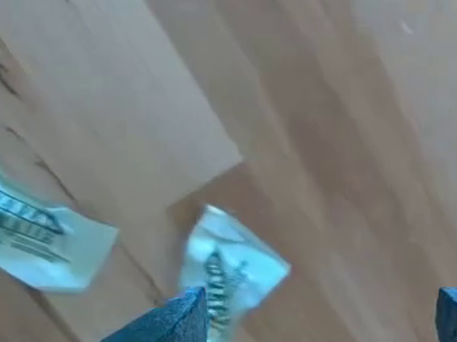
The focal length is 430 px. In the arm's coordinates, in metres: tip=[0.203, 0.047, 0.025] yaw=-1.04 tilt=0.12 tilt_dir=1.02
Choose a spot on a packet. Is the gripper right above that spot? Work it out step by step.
Packet: pixel (221, 287)
Going straight down, the gripper lands at: (325, 255)
Gap right in the image ~ -0.035 m
Gap up in the image ~ -0.011 m
Image right, in the arm's axes = (cos(yaw), sin(yaw)) = (cos(-1.04), sin(-1.04)) = (0.506, -0.862)
Image up, in the arm's axes = (-sin(yaw), cos(yaw)) = (0.862, 0.506)
Move = gap right * image right + gap up * image up = -0.035 * (0.506, -0.862) + (-0.011) * (0.862, 0.506) = (-0.027, 0.025) m
New position = tip + move = (0.203, 0.047) + (-0.027, 0.025) = (0.176, 0.072) m
Distance to move = sqrt((-0.027)**2 + 0.025**2) = 0.037 m
Lined up (within 0.02 m)? 0.037 >= 0.02, so no
